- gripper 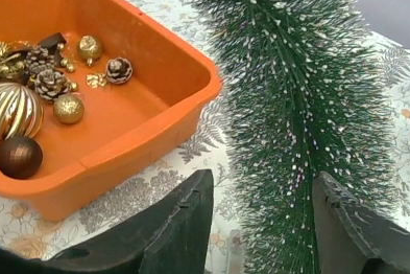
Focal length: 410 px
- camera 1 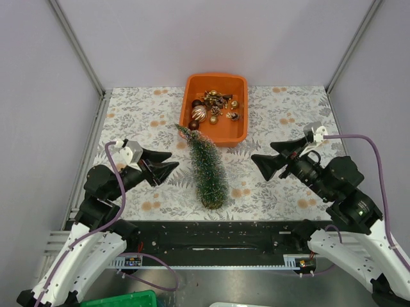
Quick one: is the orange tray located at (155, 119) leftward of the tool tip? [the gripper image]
Yes.
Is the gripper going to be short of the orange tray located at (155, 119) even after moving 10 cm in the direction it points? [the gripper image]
Yes.
